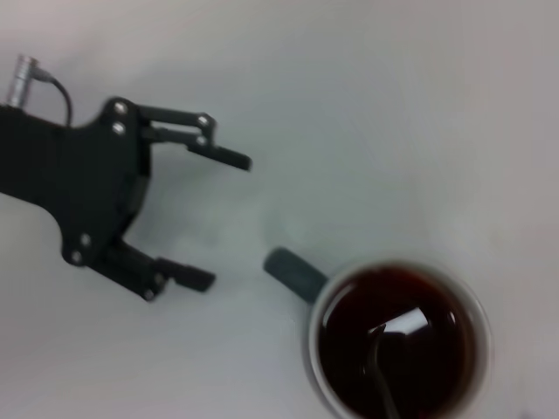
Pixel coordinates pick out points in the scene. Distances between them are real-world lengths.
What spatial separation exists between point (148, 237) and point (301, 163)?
4.34 inches

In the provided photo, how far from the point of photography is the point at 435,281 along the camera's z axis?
0.881ft

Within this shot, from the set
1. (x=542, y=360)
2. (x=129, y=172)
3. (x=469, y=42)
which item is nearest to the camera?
(x=129, y=172)

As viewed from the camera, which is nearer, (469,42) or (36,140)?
(36,140)

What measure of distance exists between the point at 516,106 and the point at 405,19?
3.67 inches

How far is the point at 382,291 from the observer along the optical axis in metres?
0.28

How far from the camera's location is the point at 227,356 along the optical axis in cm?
31.9

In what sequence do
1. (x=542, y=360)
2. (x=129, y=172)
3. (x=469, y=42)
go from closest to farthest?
1. (x=129, y=172)
2. (x=542, y=360)
3. (x=469, y=42)

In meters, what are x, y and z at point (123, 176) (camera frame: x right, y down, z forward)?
(-0.071, -0.015, 0.231)

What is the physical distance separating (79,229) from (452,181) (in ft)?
0.72

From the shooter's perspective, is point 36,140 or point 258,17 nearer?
point 36,140

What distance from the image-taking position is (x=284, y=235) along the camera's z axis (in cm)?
33.4

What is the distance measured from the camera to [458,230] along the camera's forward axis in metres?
0.33

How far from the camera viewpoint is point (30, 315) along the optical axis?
33.6cm

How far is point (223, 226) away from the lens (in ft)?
1.11

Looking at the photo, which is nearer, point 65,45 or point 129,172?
point 129,172

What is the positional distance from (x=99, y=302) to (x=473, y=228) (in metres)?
0.24

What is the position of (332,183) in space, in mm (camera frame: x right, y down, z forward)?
(30, -17, 339)

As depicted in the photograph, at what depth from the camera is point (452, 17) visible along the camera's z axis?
35.8 cm

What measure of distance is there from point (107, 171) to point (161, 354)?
0.455ft

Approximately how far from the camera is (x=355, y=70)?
35.6 centimetres

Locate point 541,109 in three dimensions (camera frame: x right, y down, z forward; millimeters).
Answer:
(162, -64, 338)
